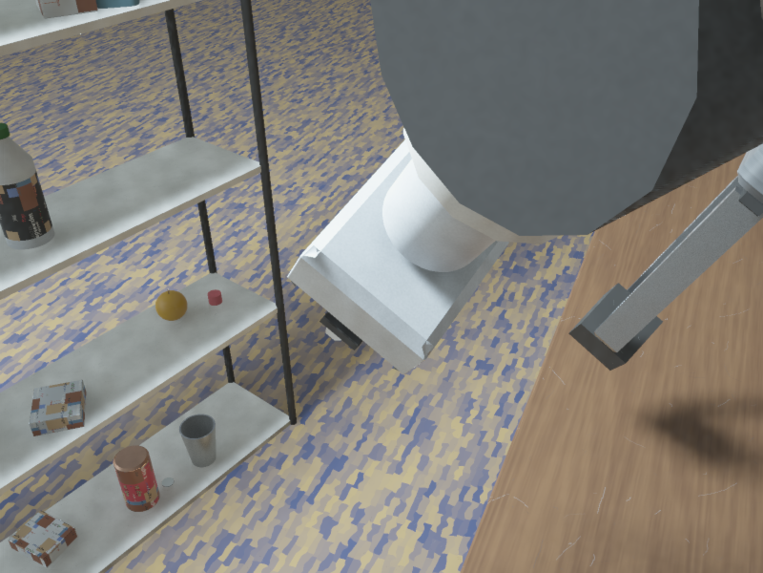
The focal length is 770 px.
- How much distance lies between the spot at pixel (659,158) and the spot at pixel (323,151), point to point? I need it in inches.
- 109.6 in
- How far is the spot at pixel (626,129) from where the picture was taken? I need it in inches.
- 5.6 in
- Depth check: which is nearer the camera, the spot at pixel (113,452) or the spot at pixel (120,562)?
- the spot at pixel (120,562)
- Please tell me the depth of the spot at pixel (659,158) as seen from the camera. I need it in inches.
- 5.5 in
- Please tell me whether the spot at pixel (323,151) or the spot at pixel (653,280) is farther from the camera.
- the spot at pixel (323,151)
